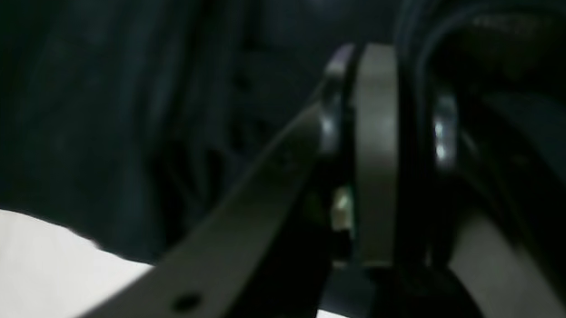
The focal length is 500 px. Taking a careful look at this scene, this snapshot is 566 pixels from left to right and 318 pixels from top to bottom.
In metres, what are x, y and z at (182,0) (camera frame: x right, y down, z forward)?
(-0.043, -0.072, 0.236)

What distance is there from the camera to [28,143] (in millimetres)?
288

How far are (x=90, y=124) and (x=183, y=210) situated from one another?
0.066m

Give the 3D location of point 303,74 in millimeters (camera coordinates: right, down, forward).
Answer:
(9, -35, 209)

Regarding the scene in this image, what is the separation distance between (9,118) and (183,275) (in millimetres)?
261

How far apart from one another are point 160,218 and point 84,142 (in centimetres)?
5.7

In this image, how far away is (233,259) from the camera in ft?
0.223

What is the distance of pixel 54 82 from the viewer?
277mm

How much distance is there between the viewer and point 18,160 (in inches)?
11.53

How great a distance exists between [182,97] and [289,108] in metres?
0.054

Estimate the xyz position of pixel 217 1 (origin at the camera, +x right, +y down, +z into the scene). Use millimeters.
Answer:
(-27, -70, 228)

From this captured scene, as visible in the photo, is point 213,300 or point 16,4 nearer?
point 213,300

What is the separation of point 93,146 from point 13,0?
9.2cm

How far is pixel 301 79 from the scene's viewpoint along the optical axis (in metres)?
0.209

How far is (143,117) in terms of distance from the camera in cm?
24.8

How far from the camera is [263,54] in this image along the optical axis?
218mm

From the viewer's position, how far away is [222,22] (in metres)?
0.227

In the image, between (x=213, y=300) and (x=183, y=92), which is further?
(x=183, y=92)

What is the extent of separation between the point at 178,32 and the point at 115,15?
0.037 meters

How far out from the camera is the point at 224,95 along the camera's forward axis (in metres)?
0.227

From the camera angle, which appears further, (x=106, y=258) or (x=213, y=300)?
(x=106, y=258)
